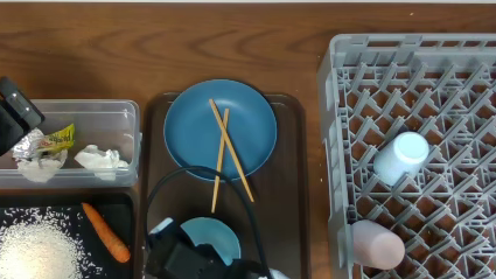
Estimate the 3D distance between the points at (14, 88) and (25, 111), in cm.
3.0
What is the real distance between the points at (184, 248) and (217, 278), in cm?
5.7
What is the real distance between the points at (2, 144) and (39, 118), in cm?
5.1
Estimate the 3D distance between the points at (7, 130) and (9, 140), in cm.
1.2
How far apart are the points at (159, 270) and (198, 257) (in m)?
0.05
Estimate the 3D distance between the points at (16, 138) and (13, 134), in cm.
0.5
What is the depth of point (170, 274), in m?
0.65
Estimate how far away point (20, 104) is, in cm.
62.4
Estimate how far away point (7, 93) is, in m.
0.63
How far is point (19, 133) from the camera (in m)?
0.61
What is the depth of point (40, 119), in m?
0.63
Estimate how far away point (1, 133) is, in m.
0.61
